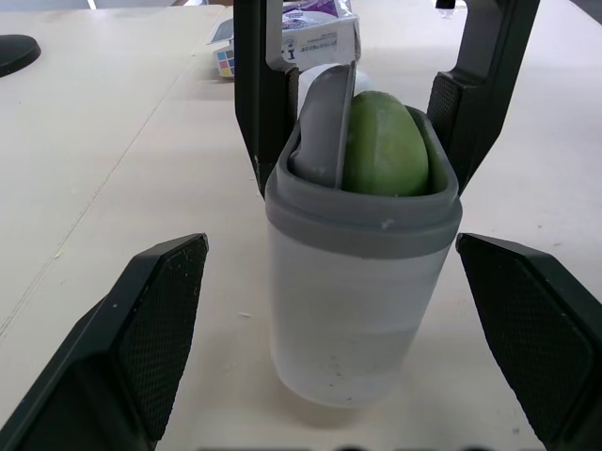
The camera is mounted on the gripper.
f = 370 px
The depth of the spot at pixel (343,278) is 8.0 centimetres.
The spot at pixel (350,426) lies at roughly 11.9 centimetres from the camera.
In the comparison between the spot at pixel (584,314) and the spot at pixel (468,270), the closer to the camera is the spot at pixel (584,314).
